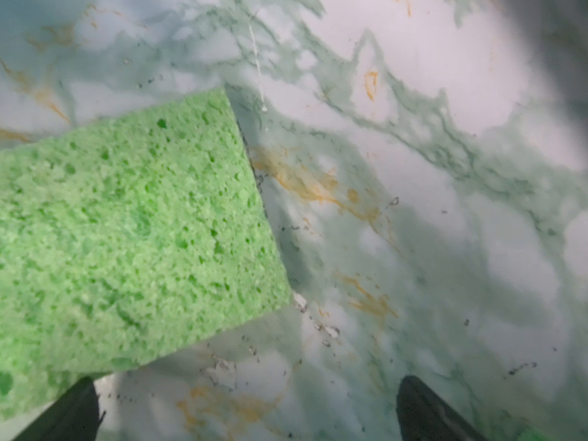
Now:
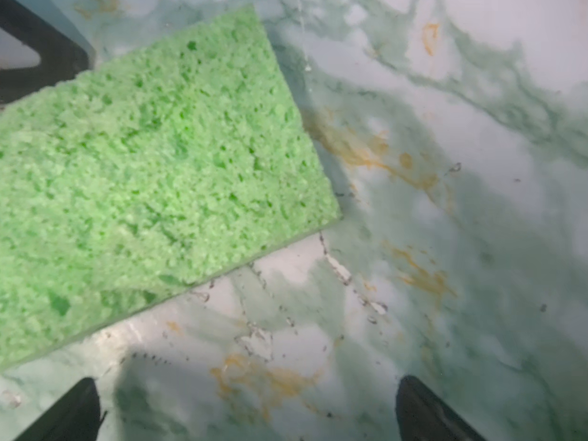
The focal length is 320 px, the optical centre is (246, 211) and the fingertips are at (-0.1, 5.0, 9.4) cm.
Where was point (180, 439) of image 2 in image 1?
out of view
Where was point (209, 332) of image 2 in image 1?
[174, 366]
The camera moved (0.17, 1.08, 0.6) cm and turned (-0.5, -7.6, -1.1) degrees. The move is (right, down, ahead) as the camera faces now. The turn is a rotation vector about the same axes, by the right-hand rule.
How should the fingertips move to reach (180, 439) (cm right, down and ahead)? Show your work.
In image 1: out of view, so can't triangulate
Depth by eye ≈ 10.4 cm
Right of the camera ≈ -2.2 cm
Down from the camera ≈ 7.0 cm
Offset = (right, down, depth) − fingertips = (-2.2, 7.0, 10.4) − (-0.1, 5.0, 9.4) = (-2.1, 2.0, 1.0) cm
Between the fingers? no
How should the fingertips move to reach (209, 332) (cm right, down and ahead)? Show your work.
In image 1: (174, 366)
Lens distortion: small
Corrected for the turn = (174, 366) rotated by (0.5, 7.6, 1.1) degrees = (215, 358)
Disparity in y = 358 − 332 = 26 px
Pixels from centre = 358 − 211 = 147 px
Depth = (focal length × move down − pixels from centre × move ahead) ÷ disparity = (320 × 1.08 − 147 × 0.6) ÷ 26 = (345.6 − 88.2) ÷ 26 = 257.4 ÷ 26 = 9.9 cm
Right of the camera ≈ -1.2 cm
Down from the camera ≈ 3.5 cm
Offset = (right, down, depth) − fingertips = (-1.2, 3.5, 9.9) − (-0.1, 5.0, 9.4) = (-1.1, -1.5, 0.5) cm
Between the fingers? maybe
